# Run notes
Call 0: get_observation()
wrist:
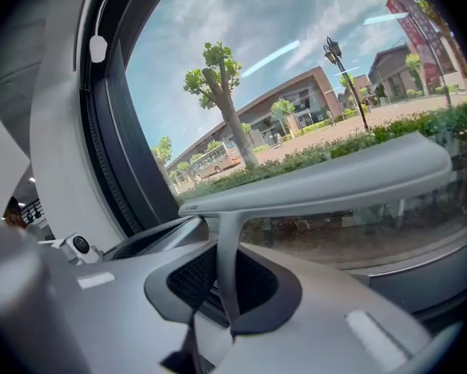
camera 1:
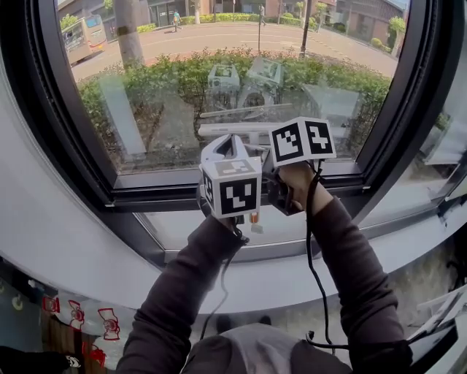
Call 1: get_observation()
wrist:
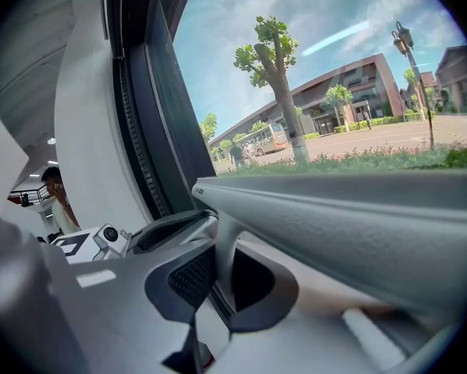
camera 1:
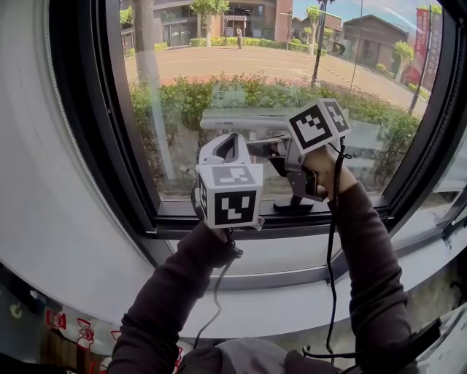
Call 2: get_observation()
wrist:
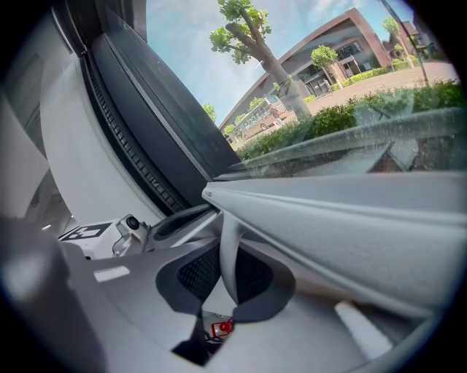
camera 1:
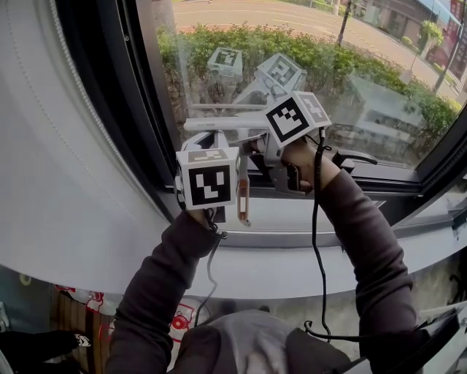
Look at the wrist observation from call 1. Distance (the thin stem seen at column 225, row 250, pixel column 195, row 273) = 2.7 cm
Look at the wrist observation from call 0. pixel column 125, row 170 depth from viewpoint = 32.0 cm
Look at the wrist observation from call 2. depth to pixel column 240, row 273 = 7.8 cm
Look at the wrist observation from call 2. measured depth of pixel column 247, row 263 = 7.4 cm
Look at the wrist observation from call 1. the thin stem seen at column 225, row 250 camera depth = 8.6 cm
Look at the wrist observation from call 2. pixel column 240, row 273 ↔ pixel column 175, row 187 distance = 16.0 cm
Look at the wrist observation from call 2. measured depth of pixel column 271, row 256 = 6.7 cm
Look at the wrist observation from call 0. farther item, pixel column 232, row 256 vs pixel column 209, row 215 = pixel column 209, row 215
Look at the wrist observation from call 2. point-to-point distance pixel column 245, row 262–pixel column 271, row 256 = 2.2 cm
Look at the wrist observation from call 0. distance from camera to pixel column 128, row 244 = 9.3 cm
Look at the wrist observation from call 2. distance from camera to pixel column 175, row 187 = 17.9 cm
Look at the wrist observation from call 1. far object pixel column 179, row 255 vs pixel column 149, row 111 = pixel column 149, row 111
